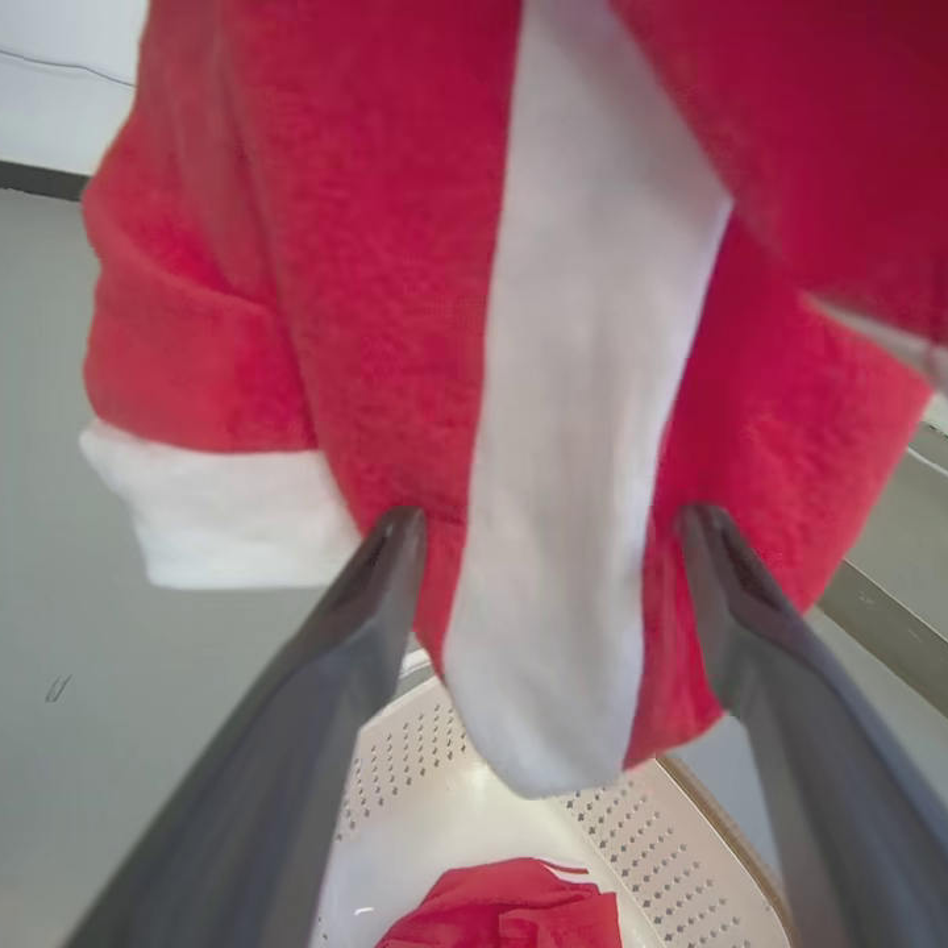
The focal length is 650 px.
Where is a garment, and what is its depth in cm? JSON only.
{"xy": [514, 903], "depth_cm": 44.0}
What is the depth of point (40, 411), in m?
0.67
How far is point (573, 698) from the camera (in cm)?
11.9
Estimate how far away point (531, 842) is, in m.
0.48
